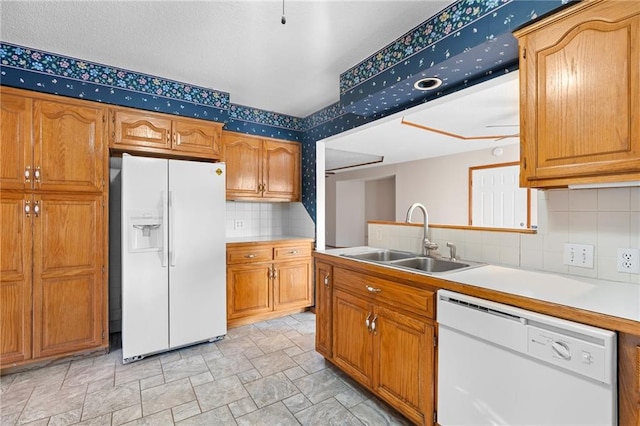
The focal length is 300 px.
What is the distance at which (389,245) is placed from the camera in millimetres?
2604

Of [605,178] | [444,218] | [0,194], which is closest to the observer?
[605,178]

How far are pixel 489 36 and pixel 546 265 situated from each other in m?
1.24

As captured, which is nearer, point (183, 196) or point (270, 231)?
point (183, 196)

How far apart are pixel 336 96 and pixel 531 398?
2843 millimetres

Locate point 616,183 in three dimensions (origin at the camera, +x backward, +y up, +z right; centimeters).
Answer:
(-127, 12, 124)

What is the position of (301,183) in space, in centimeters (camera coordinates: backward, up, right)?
(-388, 38, -24)

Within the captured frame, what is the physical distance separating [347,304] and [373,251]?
0.53 metres

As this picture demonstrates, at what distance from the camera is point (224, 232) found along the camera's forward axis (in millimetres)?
2840

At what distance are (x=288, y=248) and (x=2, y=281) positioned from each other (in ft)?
7.58

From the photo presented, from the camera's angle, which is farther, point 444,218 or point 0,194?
point 444,218

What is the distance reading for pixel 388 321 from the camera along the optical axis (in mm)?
1803

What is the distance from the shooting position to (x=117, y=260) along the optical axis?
3045mm

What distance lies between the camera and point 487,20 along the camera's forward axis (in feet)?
5.10

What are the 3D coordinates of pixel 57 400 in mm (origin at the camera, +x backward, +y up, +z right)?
(-1944, -1200, -1681)

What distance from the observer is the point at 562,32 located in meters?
1.33

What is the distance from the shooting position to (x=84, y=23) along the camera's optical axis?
194 centimetres

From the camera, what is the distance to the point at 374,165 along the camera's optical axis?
617cm

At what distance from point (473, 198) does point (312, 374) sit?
383 centimetres

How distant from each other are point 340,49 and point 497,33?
42.0 inches

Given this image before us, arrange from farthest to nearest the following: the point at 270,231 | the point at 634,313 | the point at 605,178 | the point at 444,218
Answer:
the point at 444,218 > the point at 270,231 > the point at 605,178 > the point at 634,313

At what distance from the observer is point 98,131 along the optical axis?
2461 mm

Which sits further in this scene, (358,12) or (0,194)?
(0,194)
